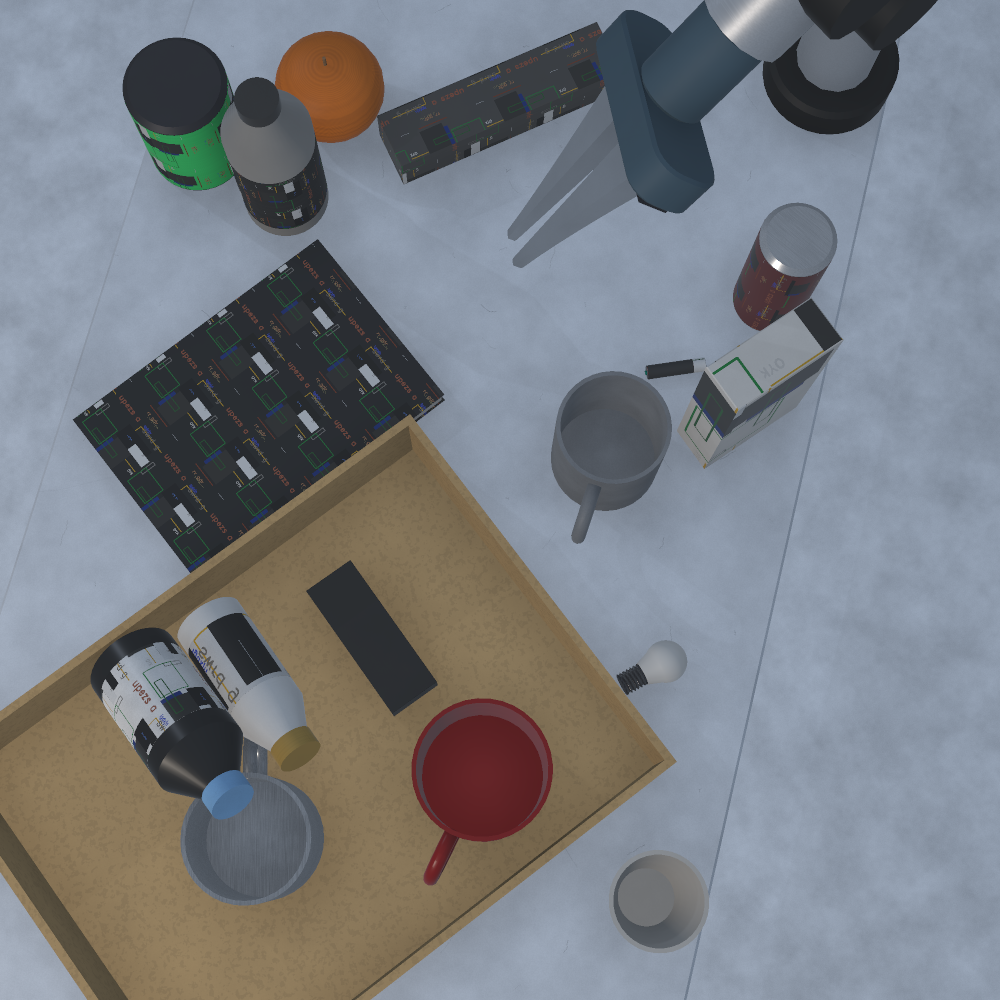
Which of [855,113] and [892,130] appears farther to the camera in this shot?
[892,130]

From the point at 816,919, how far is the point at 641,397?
2.710ft

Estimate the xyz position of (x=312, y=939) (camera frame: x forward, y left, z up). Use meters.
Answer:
(1.170, 0.130, -0.305)

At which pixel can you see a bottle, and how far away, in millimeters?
[249, 680], 1100 millimeters

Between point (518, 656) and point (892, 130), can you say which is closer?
point (518, 656)

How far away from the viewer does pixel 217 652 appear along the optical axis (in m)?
1.113

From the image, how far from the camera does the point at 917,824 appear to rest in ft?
5.929

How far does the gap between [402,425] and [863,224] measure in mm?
952

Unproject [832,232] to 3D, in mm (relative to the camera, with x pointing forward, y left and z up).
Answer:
(1140, -225, 181)

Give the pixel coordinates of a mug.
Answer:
[254,840]

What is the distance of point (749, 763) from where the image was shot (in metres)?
1.819

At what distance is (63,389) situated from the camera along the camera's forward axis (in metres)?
1.897

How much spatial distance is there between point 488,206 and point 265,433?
0.245m

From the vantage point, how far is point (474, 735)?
3.922 feet

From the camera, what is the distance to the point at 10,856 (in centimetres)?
113.2

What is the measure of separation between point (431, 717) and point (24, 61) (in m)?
1.144

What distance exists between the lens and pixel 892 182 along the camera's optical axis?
195.5 centimetres

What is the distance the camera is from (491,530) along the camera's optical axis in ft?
3.793
